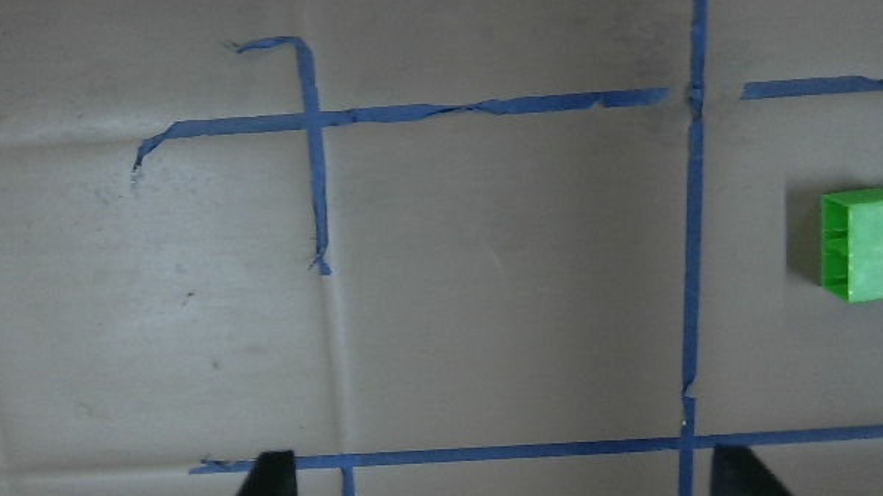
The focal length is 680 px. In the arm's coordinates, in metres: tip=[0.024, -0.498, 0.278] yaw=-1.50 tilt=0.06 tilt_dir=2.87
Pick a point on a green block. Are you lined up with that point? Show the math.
Green block: pixel (864, 224)
Spot straight below the gripper: (477, 233)
Gap right in the image ≈ 0.231 m
Gap up in the image ≈ 0.007 m
Image right, in the arm's axes = (cos(yaw), sin(yaw)) = (cos(-1.50), sin(-1.50)) = (0.071, -0.997)
Image up, in the arm's axes = (-sin(yaw), cos(yaw)) = (0.997, 0.071)
Move = gap right * image right + gap up * image up = 0.231 * (0.071, -0.997) + 0.007 * (0.997, 0.071) = (0.023, -0.230) m
New position = tip + move = (0.024, -0.498) + (0.023, -0.230) = (0.047, -0.728) m
Distance to move = sqrt(0.023^2 + (-0.230)^2) = 0.231 m
Lined up (within 0.02 m)? 0.231 >= 0.02, so no
